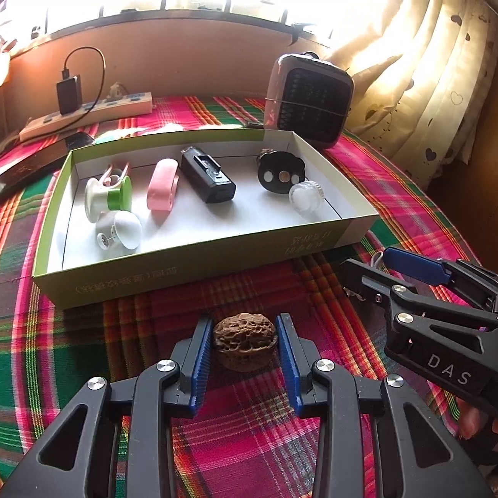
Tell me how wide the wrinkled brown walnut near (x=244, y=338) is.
28 mm.
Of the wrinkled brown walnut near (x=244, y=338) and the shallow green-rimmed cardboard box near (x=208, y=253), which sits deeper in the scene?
The shallow green-rimmed cardboard box.
